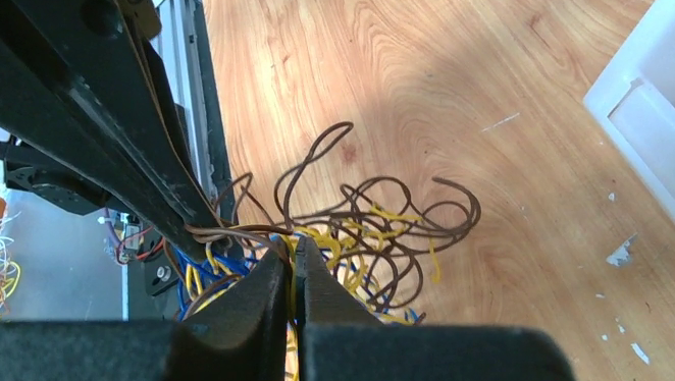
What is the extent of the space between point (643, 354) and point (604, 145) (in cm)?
9.8

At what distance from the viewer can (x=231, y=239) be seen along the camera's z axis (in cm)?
14.6

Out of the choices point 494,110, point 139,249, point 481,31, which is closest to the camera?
point 494,110

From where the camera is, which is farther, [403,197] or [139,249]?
[139,249]

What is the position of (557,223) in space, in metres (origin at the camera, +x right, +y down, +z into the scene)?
(0.111, 0.017, 0.227)

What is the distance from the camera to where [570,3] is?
25.8cm

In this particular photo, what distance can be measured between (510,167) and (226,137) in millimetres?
262

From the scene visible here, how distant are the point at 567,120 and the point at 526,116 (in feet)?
0.069

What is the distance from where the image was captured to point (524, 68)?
262mm

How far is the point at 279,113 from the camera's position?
376 mm

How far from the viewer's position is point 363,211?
295 mm

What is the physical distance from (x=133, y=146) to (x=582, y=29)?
0.246 metres

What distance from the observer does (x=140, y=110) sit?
0.111 m

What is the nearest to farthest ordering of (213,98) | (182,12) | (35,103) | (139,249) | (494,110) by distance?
1. (35,103)
2. (494,110)
3. (139,249)
4. (213,98)
5. (182,12)

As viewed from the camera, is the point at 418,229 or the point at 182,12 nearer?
the point at 418,229

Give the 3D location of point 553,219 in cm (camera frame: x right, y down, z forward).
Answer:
(10.9, 1.5, 22.8)

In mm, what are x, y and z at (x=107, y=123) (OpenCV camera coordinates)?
(-60, -17, 111)

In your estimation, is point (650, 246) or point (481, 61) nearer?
point (650, 246)

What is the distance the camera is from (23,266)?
590mm

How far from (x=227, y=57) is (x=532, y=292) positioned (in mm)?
364

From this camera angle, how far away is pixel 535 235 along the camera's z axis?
0.231m

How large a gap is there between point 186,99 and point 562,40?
1.214ft

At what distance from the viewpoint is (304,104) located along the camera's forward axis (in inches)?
14.27
